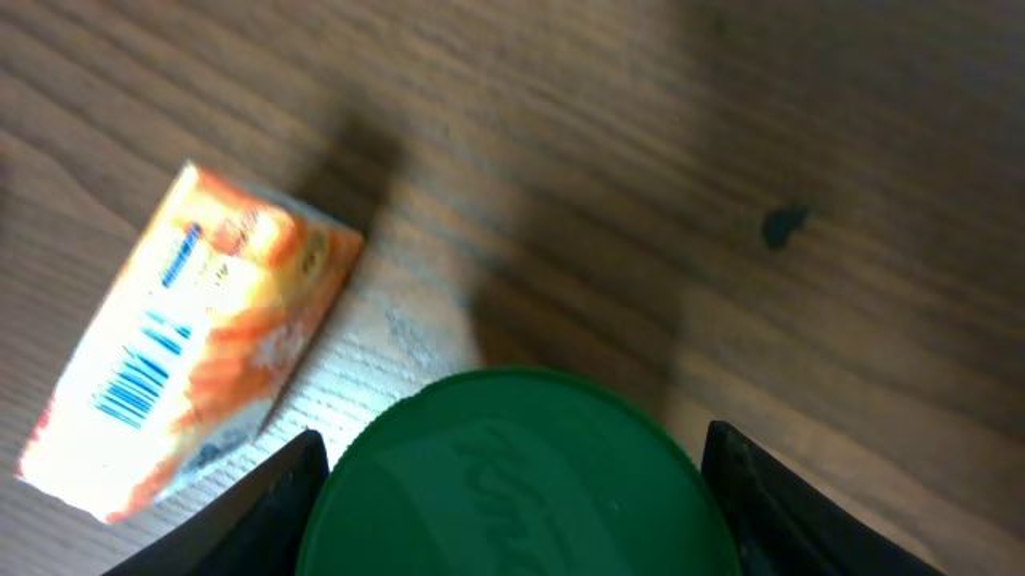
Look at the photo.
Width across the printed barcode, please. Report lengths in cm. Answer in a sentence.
The estimated width of the printed barcode is 1.0 centimeters.

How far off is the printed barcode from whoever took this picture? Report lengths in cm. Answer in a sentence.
The camera sees the printed barcode at a depth of 10.5 centimeters.

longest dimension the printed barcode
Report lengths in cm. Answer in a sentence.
End to end, the printed barcode spans about 2.3 centimeters.

